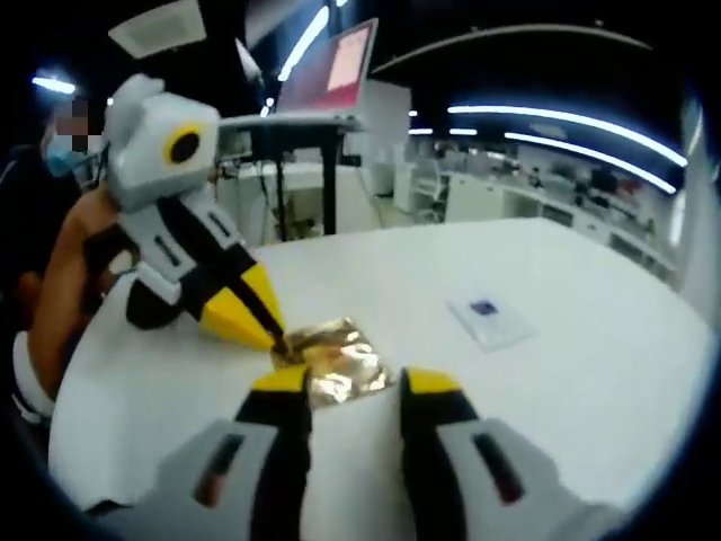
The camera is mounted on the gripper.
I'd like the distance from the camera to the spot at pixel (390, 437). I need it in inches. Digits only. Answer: 3.6
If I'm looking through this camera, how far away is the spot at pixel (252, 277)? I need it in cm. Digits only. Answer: 14.5
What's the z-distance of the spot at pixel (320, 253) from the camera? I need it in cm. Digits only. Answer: 28.5
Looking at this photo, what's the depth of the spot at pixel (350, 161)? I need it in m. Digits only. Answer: 4.115
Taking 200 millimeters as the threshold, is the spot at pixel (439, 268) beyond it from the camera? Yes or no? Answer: Yes
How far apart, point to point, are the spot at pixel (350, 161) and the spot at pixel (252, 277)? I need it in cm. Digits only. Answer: 443.0
